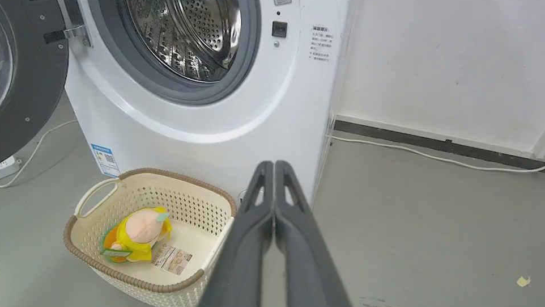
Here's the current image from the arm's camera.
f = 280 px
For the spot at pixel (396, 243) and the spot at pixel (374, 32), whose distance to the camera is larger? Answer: the spot at pixel (374, 32)
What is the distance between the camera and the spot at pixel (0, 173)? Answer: roughly 0.813 m
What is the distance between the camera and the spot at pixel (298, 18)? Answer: roughly 0.402 m
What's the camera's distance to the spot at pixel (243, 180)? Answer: roughly 0.611 m
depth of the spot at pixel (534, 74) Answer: roughly 0.775 m
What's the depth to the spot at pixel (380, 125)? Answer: roughly 1.012 m
